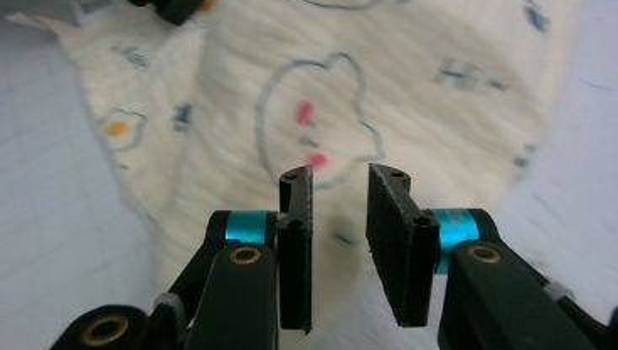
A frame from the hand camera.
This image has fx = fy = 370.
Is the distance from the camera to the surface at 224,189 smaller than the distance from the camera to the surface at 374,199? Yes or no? No
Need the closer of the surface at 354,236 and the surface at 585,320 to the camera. The surface at 585,320
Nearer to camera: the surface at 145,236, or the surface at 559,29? The surface at 145,236
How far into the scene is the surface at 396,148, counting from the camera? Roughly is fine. 0.17 metres
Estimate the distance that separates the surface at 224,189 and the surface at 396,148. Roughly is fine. 0.08 metres
